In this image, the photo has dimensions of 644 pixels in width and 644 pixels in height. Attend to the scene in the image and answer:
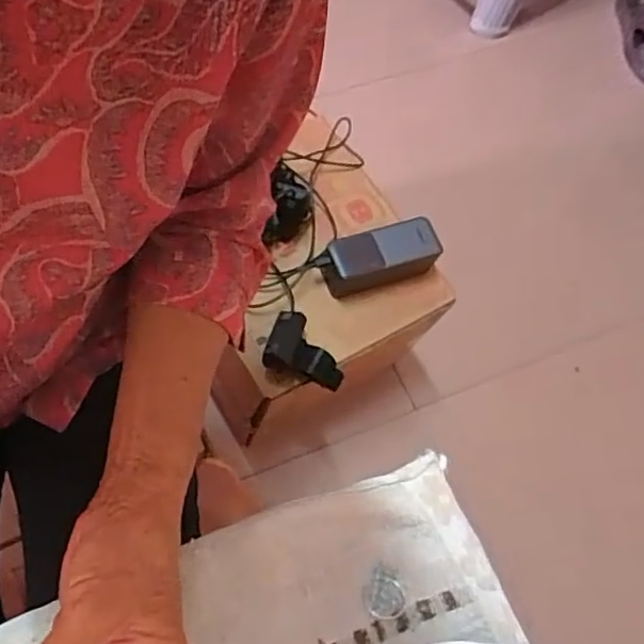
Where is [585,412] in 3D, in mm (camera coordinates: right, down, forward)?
(659, 247, 1780)

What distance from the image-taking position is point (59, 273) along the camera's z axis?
1.060ft

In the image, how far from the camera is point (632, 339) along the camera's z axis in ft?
5.53

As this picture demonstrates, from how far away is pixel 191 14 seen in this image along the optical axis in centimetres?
25.0

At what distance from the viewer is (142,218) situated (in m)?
0.30

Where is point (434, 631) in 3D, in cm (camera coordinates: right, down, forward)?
(6.0, 18.1, 36.8)

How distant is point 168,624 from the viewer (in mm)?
271

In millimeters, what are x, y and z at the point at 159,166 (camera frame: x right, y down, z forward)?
(-80, -73, 287)

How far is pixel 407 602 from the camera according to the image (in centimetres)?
36.7

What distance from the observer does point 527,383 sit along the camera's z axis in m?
1.88

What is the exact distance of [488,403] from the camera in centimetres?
192.2

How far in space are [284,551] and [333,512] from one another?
4.0 cm

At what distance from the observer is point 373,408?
948 millimetres
